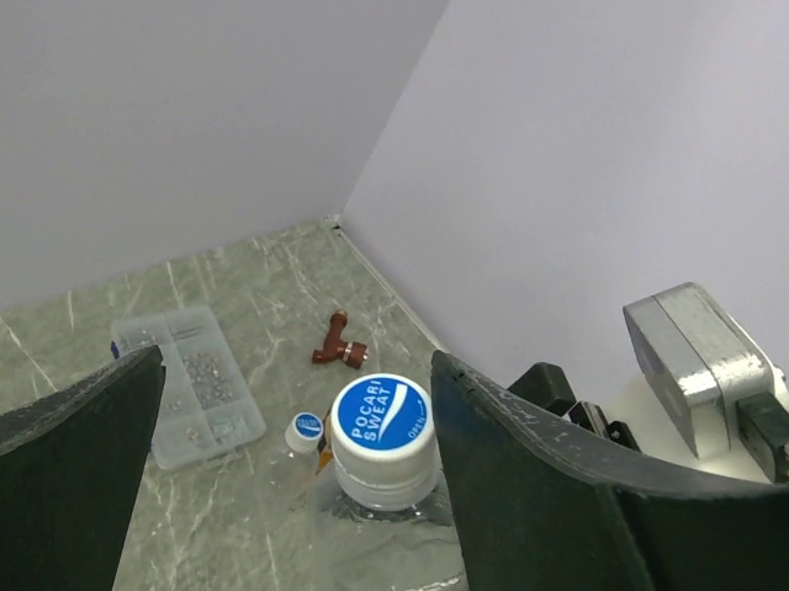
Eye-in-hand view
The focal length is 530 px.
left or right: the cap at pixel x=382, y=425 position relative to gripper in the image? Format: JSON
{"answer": "right"}
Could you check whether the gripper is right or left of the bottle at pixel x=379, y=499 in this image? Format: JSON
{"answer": "left"}
